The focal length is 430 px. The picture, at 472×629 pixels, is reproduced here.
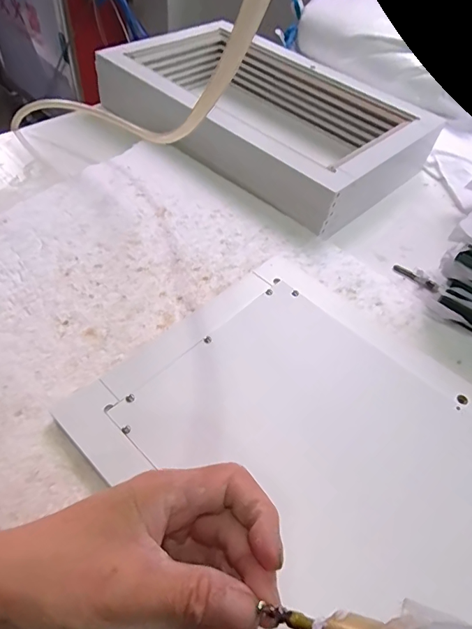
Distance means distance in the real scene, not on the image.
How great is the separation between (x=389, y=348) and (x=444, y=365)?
51 mm

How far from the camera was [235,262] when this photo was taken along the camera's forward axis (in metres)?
0.444

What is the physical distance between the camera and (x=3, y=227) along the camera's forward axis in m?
0.449

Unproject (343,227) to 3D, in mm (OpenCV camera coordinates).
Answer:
(132, -107, 523)

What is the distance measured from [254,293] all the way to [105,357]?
0.472ft

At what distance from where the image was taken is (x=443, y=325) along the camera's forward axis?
16.26 inches

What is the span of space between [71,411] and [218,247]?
224 mm

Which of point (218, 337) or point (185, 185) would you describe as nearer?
point (218, 337)

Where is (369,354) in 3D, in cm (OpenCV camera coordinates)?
(11.6, 3.5, 37.1)

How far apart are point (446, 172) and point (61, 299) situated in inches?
21.42

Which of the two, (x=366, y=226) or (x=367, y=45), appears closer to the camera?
(x=366, y=226)

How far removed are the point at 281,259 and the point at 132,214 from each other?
0.173 metres

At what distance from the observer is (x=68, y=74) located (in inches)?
62.49

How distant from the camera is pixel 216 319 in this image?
0.375m

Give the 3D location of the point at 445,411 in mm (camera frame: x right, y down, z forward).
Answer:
(166, 77, 337)

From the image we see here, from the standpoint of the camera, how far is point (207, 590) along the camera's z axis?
0.657ft

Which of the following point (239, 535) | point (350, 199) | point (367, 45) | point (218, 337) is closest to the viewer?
point (239, 535)

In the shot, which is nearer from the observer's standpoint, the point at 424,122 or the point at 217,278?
the point at 217,278

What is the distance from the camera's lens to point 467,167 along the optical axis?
597 millimetres

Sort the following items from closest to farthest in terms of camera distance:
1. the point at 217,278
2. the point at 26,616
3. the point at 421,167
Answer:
the point at 26,616 < the point at 217,278 < the point at 421,167

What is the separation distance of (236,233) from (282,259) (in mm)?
62

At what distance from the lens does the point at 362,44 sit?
71.0cm

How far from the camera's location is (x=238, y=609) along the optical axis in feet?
0.656
